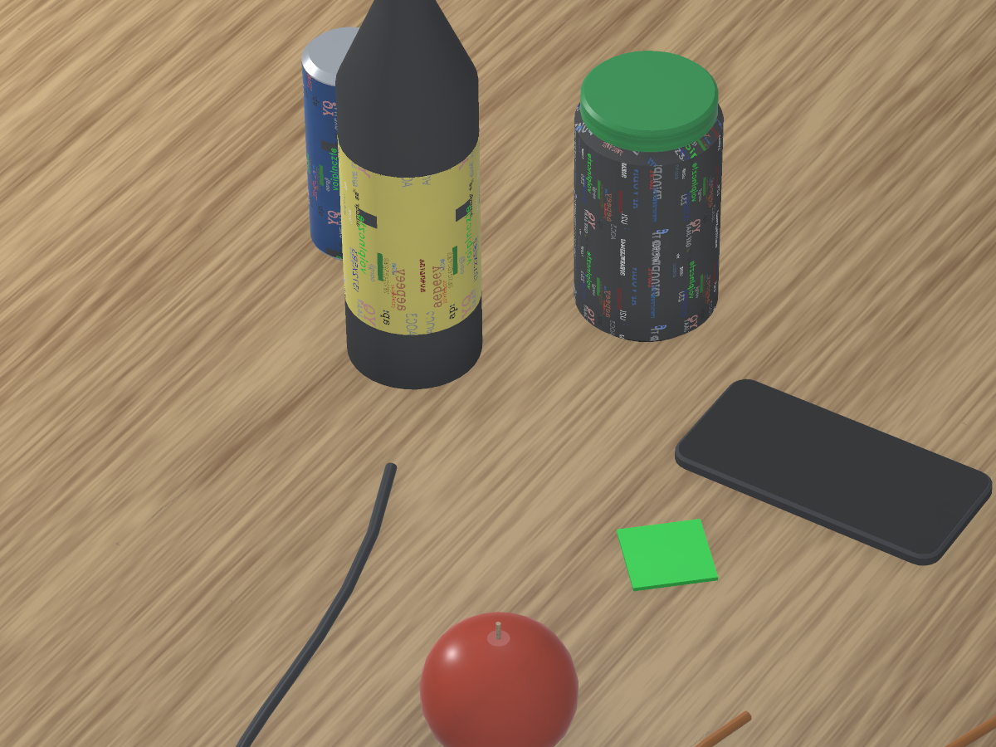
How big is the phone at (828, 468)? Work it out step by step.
Physical span: about 16.2 cm
Opposite edges: (701, 417), (966, 525)
Span in the image = sqrt((966 - 701)^2 + (525 - 417)^2) = 286 px
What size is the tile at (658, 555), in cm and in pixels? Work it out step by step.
Physical span: about 4.6 cm
Opposite edges: (624, 560), (709, 549)
Span in the image = sqrt((709 - 624)^2 + (560 - 549)^2) = 86 px
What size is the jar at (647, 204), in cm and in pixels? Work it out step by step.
Physical span: about 16.4 cm
Opposite edges: (647, 341), (649, 51)
Span in the image = sqrt((649 - 647)^2 + (341 - 51)^2) = 290 px
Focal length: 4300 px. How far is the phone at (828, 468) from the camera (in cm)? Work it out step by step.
Depth = focal length * physical span / span in the image = 4300 * 16.2 / 286 = 243.6 cm
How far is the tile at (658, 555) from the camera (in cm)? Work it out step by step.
Depth = focal length * physical span / span in the image = 4300 * 4.6 / 86 = 230.0 cm
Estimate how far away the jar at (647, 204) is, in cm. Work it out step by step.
Depth = focal length * physical span / span in the image = 4300 * 16.4 / 290 = 243.2 cm
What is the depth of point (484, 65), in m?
2.598
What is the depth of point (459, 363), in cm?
237.7
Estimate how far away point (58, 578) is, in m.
2.266
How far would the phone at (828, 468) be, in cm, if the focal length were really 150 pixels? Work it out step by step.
Depth = focal length * physical span / span in the image = 150 * 16.2 / 286 = 8.5 cm
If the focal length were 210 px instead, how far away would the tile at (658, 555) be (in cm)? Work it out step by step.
Depth = focal length * physical span / span in the image = 210 * 4.6 / 86 = 11.2 cm
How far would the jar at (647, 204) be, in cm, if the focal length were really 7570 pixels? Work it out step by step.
Depth = focal length * physical span / span in the image = 7570 * 16.4 / 290 = 428.1 cm
